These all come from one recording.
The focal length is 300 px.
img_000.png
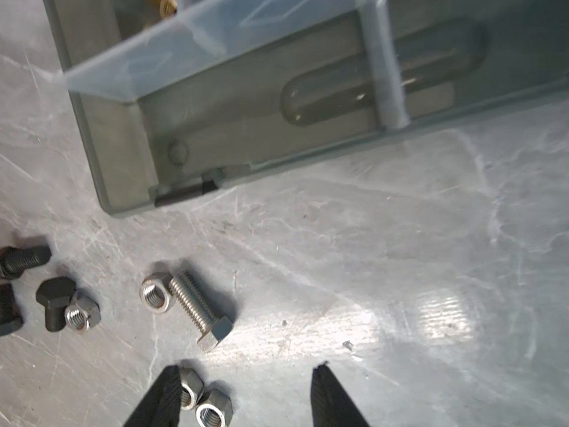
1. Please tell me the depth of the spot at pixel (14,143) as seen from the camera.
8.4 inches
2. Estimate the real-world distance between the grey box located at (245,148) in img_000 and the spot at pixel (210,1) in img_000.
3.1 inches
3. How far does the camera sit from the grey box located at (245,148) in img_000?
7.0 inches
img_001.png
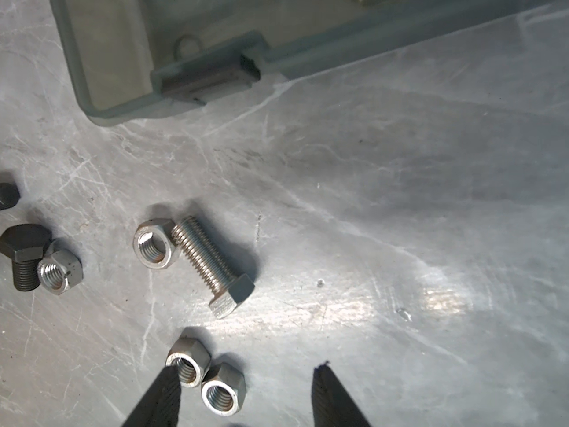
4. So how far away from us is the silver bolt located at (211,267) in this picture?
5.7 inches
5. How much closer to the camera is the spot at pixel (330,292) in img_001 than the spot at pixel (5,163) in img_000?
2.4 inches
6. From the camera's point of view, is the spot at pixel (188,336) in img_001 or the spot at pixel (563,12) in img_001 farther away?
the spot at pixel (188,336) in img_001
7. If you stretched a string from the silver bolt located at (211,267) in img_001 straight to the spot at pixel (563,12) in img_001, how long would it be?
6.5 inches
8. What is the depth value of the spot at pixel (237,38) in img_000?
5.7 inches
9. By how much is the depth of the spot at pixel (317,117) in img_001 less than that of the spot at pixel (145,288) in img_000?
2.4 inches
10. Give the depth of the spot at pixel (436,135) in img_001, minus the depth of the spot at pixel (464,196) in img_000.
-1.3 inches
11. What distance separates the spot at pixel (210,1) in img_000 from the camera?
4.2 inches
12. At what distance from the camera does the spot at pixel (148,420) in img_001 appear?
2.6 inches
